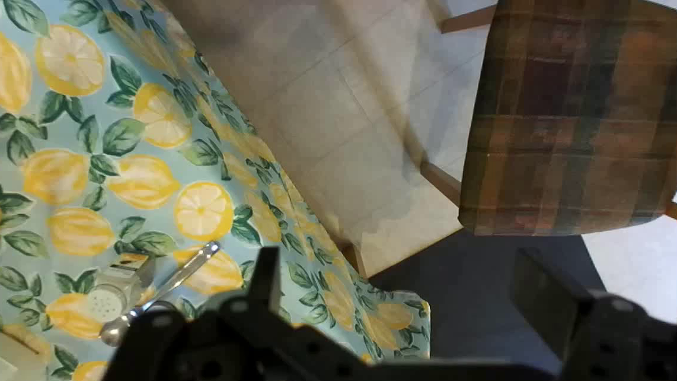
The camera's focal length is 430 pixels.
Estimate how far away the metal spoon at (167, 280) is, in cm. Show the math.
Real size ≈ 19.5 cm
Edge pixels: (103, 342), (208, 242)
Size in pixels = √((208 - 103)² + (342 - 242)²) = 145 px
Distance = focal length · real size / size in pixels = 430 · 19.5 / 145 = 57.8 cm
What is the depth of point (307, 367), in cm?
8.6
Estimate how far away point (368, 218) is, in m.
1.345
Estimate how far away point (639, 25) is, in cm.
74.9
